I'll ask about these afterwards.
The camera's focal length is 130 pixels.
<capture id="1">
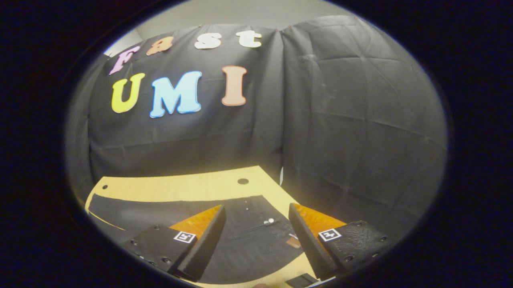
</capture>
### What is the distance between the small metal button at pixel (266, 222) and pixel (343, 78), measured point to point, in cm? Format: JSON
{"result_cm": 74.4}

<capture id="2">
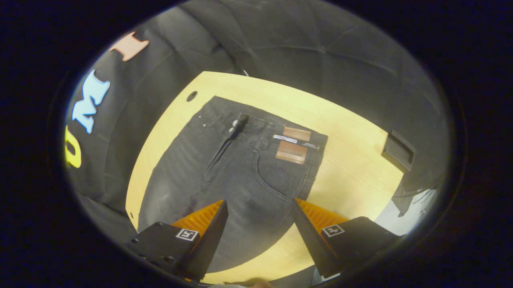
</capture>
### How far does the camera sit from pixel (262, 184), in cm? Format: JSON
{"result_cm": 18.5}

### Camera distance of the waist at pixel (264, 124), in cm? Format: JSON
{"result_cm": 21.9}

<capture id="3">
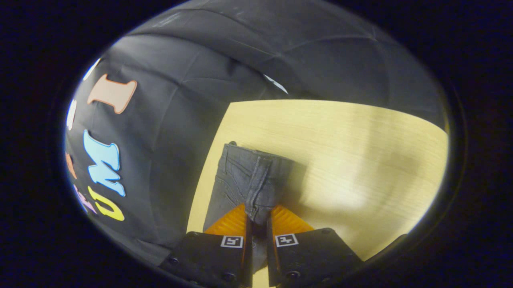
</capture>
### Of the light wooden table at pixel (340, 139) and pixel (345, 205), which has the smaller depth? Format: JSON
{"result": "pixel (345, 205)"}

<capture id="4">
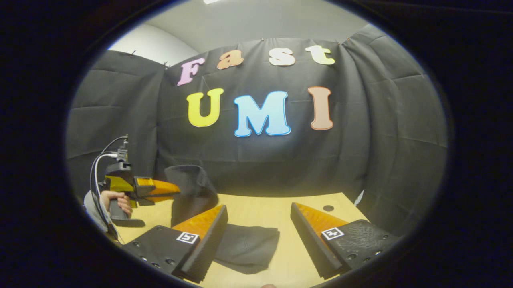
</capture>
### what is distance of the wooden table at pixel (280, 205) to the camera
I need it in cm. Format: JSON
{"result_cm": 52.4}

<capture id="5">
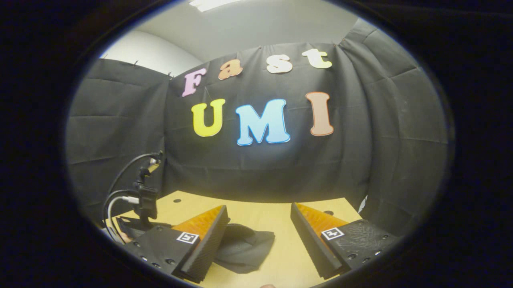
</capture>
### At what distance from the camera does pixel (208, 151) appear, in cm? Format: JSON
{"result_cm": 87.0}

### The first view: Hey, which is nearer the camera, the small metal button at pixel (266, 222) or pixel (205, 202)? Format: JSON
{"result": "small metal button at pixel (266, 222)"}

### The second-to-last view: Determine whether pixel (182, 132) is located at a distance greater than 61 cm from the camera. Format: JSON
{"result": true}

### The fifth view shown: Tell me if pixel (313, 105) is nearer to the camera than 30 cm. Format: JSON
{"result": false}

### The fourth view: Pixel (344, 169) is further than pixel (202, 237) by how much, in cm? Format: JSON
{"result_cm": 60.2}

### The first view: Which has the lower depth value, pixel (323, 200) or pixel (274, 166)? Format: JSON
{"result": "pixel (323, 200)"}

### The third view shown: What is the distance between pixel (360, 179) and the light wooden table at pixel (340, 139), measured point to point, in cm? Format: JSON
{"result_cm": 6.3}

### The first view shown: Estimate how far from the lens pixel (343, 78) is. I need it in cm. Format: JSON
{"result_cm": 42.5}

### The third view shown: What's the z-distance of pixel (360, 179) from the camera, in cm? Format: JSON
{"result_cm": 10.7}

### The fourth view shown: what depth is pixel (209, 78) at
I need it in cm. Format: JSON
{"result_cm": 78.4}

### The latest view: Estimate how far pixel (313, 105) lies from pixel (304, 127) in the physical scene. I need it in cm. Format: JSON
{"result_cm": 16.2}

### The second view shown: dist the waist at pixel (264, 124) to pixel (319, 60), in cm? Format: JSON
{"result_cm": 38.3}

